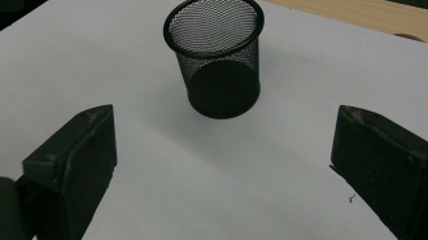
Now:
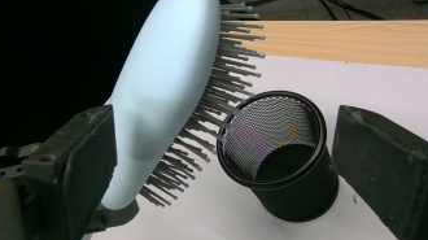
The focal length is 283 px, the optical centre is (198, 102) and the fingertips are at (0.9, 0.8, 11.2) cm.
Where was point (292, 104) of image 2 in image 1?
[243, 7]
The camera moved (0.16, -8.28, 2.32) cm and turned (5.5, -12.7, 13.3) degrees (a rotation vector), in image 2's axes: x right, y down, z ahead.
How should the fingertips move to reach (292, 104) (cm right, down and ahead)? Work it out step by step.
Match in image 1: (243, 7)
Lens distortion: small
With the camera's turn undone = (243, 7) rotated by (-5.5, 12.7, -13.3) degrees = (287, 17)
Shift in y = 17 − 104 = -87 px
Pixels from centre = 17 − 102 = -85 px
Depth = (focal length × move down − pixels from centre × move ahead) ÷ shift = (283 × (-8.28) − (-85) × 2.32) ÷ (-87) = (-2343.24 − (-197.2)) ÷ (-87) = -2146.04 ÷ (-87) = 24.7 cm
Right of the camera = (x − centre x) × depth ÷ focal length = (292 − 198) × 24.7 ÷ 283 = 8.2 cm
Down from the camera = (y − centre y) × depth ÷ focal length = (104 − 102) × 24.7 ÷ 283 = 0.2 cm
From the fingertips = (right, down, depth) − fingertips = (8.2, 0.2, 24.7) − (0.9, 0.8, 11.2) = (7.3, -0.6, 13.5) cm
Between the fingers? no
